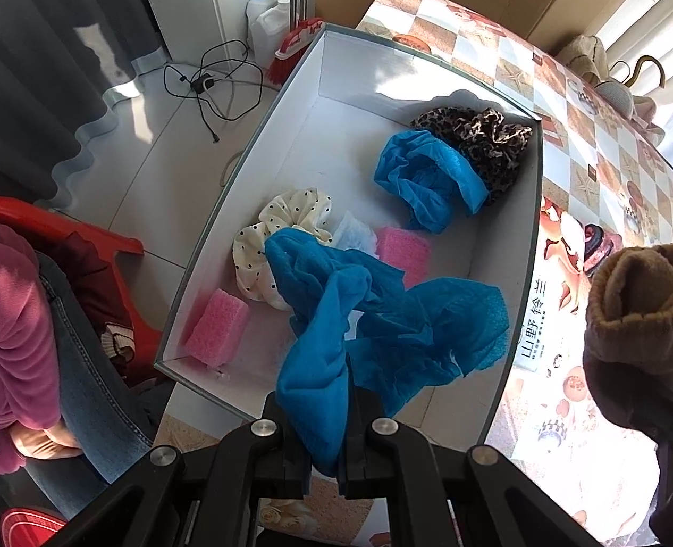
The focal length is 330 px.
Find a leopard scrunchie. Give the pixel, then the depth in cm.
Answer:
(483, 137), 23.7 cm

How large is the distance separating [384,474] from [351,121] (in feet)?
1.009

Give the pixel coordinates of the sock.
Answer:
[648,323]

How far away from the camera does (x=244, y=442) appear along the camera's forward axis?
7.0cm

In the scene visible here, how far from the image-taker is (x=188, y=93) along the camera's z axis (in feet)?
2.899

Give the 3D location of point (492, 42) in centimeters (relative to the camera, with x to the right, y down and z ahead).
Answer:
(24.0, -34.8, 36.1)

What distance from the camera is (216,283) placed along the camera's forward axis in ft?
0.722

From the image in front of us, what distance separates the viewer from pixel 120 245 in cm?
65.8

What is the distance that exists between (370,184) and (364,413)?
237 millimetres

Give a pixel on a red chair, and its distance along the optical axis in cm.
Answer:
(85, 230), 48.9 cm

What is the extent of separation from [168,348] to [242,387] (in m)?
0.061

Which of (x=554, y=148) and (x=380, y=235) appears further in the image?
(x=554, y=148)

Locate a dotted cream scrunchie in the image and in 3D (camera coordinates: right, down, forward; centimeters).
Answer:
(253, 261), at (-5.9, -0.9, 22.9)

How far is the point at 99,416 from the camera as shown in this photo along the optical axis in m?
0.313

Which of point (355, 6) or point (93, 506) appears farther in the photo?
point (355, 6)

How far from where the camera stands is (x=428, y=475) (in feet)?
0.196

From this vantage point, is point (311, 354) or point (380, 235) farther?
point (380, 235)

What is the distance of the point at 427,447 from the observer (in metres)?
0.069

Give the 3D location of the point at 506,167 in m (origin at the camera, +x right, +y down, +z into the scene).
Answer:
(0.144, -0.089, 0.240)

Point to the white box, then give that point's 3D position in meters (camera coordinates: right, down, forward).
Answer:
(244, 168), at (-0.056, -0.065, 0.189)

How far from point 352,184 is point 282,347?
15.4 cm

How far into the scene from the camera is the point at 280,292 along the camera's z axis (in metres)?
0.103

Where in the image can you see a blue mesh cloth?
(382, 323)
